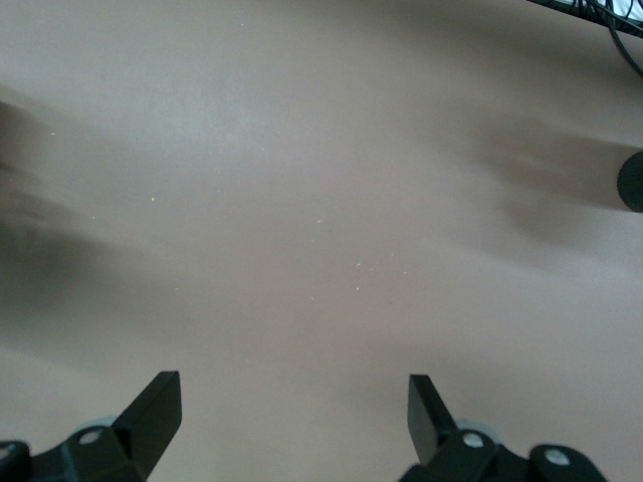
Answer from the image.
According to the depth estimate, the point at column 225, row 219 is 61 cm from the camera.
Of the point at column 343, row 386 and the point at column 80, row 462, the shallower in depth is the point at column 80, row 462.
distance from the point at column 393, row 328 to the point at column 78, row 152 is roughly 57 cm
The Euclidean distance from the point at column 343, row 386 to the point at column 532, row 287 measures 33 cm.
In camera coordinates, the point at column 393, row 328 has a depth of 61 cm.
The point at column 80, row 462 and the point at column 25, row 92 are 71 cm apart.
